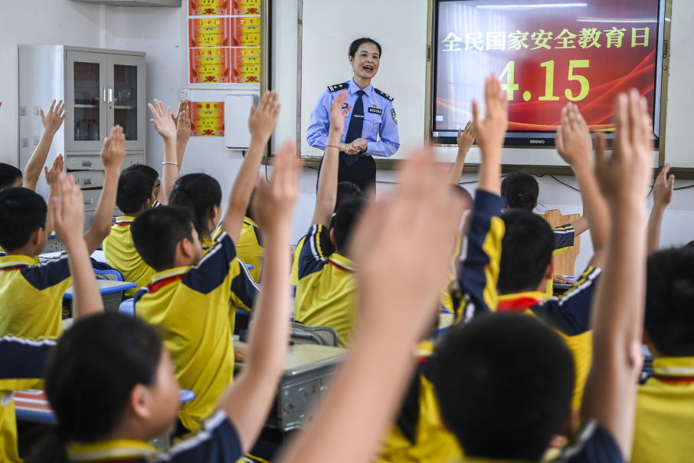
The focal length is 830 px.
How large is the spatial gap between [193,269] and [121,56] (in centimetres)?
523

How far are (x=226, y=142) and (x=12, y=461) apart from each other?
17.0 feet

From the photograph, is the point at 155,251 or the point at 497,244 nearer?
the point at 497,244

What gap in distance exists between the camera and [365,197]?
3.78 m

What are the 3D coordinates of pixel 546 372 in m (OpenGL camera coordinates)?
(0.22, -0.16, -0.93)

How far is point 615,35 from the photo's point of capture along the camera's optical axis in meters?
5.68

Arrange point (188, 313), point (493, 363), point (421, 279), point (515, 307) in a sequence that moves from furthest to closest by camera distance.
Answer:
point (188, 313)
point (515, 307)
point (493, 363)
point (421, 279)

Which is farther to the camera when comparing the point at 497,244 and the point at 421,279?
the point at 497,244

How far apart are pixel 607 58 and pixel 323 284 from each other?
145 inches

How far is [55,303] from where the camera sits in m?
2.63

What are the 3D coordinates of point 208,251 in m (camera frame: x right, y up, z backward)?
(-0.39, -0.06, -2.34)

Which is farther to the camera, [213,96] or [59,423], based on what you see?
[213,96]

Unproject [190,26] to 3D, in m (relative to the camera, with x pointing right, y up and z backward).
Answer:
(-1.34, 1.75, -7.16)

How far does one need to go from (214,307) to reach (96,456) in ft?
3.89

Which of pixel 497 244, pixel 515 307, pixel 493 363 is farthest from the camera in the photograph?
pixel 515 307

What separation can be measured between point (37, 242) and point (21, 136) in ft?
14.8

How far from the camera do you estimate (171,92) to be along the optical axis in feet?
24.0

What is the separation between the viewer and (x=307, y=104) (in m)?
6.63

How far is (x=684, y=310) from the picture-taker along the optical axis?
1.54 meters

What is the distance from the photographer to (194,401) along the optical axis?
7.48 ft

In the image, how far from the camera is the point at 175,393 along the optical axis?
4.03 feet

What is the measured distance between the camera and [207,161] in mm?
7209

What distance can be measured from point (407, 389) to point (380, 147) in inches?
155
